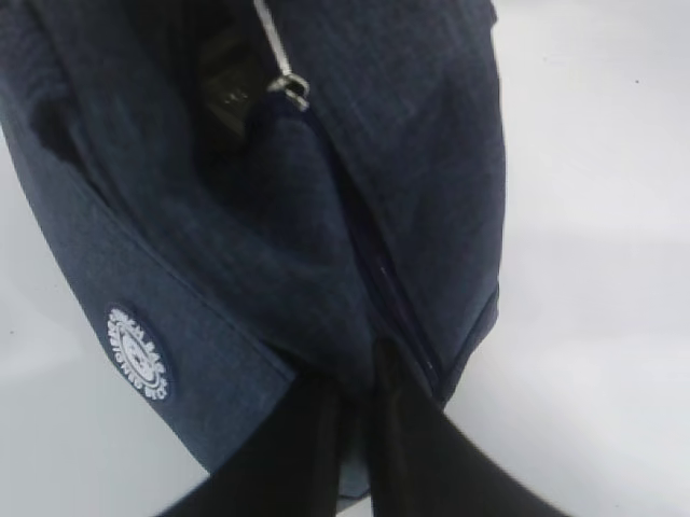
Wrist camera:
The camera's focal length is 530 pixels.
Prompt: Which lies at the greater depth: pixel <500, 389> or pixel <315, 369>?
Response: pixel <500, 389>

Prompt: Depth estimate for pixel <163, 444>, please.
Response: 238 mm

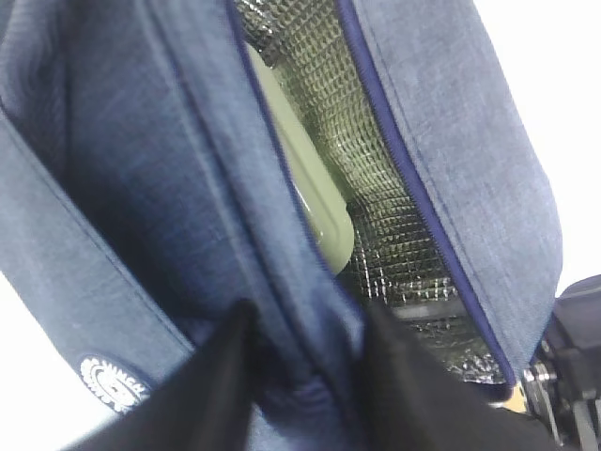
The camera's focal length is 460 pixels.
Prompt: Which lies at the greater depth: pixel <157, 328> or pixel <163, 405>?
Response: pixel <157, 328>

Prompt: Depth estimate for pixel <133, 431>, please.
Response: 66 mm

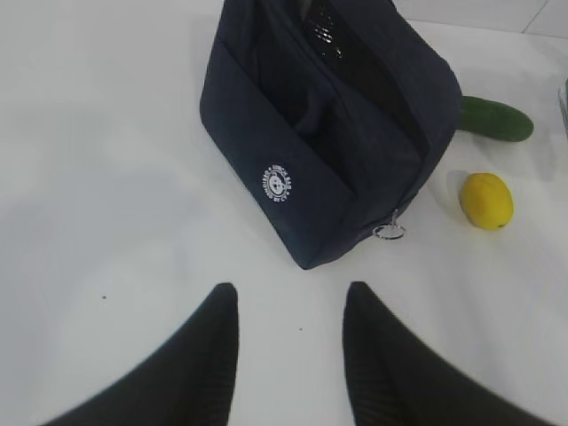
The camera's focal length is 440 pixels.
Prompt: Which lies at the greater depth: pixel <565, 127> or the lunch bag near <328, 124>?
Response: pixel <565, 127>

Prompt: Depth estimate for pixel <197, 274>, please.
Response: 386 mm

